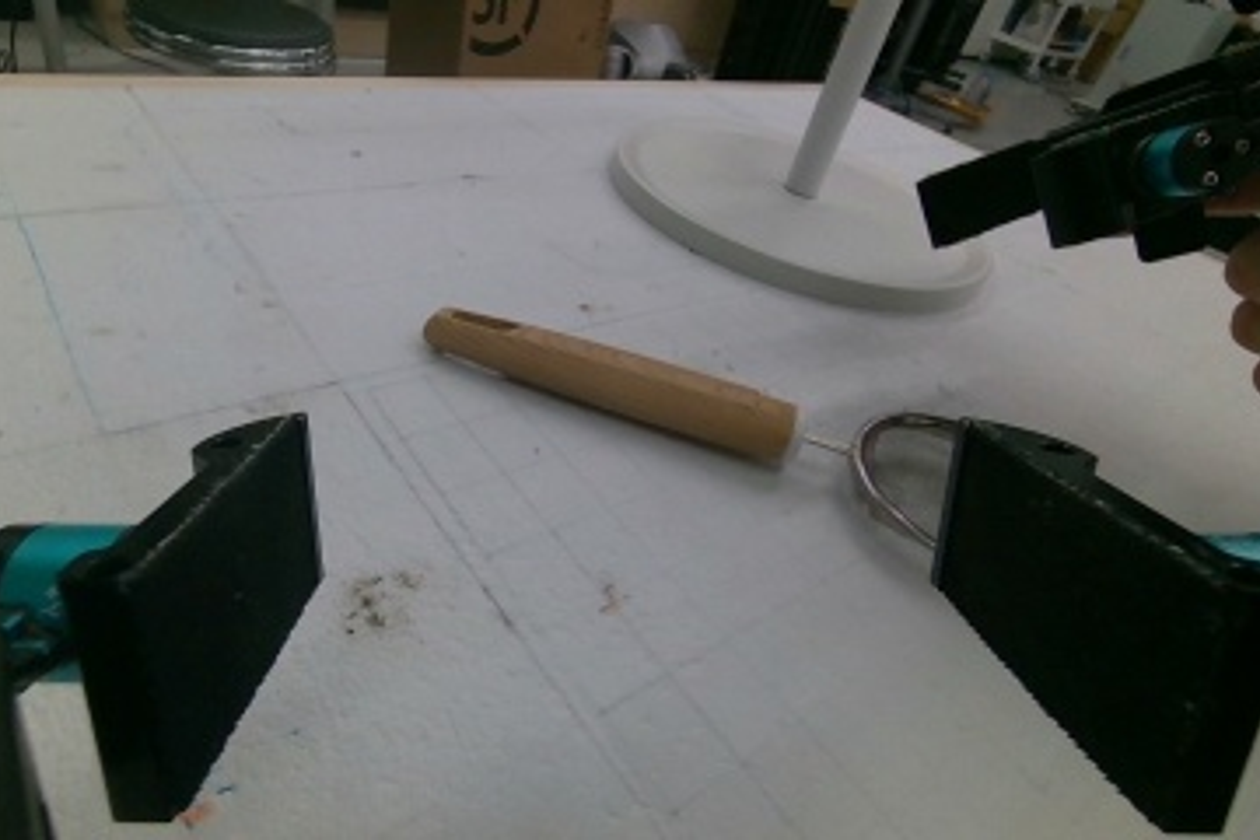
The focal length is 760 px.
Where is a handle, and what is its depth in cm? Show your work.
Pixel: (642, 390)
Opposite edges: (427, 318), (794, 437)
Apparent size = sqrt((794 - 427)**2 + (437 - 318)**2) = 386 px
True size ~ 12.2 cm
Depth = focal length * true size / apparent size = 760 * 12.2 / 386 = 24.0 cm
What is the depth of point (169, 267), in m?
0.265
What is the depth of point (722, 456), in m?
0.243
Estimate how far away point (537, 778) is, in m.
0.151
